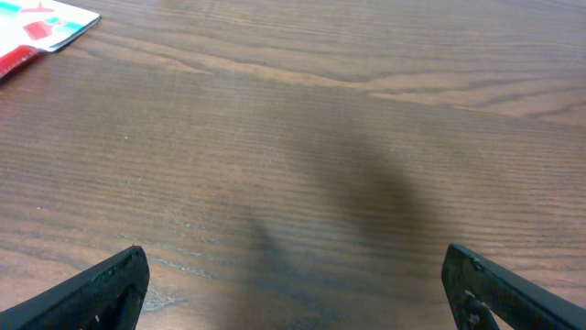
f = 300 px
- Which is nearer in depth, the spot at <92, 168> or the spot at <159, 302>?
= spot at <159, 302>
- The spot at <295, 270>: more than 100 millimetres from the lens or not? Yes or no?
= yes
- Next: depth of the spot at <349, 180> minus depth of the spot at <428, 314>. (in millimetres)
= 45
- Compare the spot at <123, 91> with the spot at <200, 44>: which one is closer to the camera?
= spot at <123, 91>
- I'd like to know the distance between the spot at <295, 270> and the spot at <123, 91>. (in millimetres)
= 202
